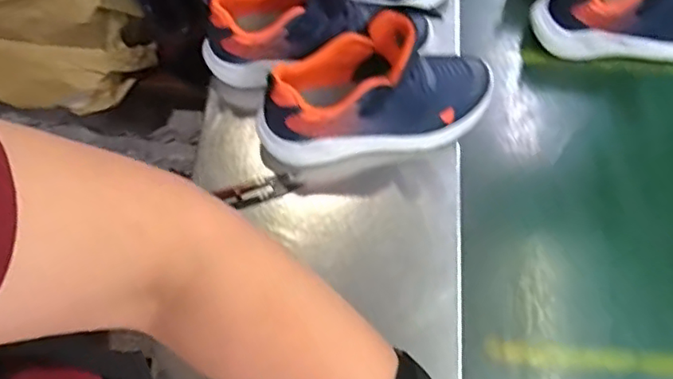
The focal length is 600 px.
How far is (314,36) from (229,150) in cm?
14.5

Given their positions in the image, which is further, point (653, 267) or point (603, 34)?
point (603, 34)

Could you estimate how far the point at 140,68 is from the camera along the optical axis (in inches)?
37.51

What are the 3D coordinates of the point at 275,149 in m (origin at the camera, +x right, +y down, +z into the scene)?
(-0.060, -0.039, 0.593)

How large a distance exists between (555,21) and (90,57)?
655 mm

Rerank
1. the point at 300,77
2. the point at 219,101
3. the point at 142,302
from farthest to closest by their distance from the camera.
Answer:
1. the point at 219,101
2. the point at 300,77
3. the point at 142,302

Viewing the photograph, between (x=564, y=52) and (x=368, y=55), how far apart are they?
26.3 centimetres

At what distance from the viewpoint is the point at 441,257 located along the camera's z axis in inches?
21.85

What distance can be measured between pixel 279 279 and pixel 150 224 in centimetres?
6.7

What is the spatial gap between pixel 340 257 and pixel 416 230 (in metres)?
0.077

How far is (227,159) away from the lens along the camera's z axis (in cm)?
62.3

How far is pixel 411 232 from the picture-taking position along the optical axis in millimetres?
570

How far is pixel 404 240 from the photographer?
567 millimetres

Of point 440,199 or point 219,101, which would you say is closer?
point 440,199

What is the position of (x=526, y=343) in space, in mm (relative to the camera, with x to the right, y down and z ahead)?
(176, 143, 549)

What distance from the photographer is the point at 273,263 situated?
0.281 metres

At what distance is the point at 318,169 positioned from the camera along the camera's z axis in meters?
0.607

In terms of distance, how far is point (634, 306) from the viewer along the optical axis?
1.887 feet

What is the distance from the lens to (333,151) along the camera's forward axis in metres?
0.590

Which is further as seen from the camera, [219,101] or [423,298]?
[219,101]

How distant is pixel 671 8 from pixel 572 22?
0.117 m

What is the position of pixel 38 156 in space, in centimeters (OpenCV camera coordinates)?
(-10.7, -1.2, 21.8)

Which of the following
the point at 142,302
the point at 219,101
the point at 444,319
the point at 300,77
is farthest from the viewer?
the point at 219,101
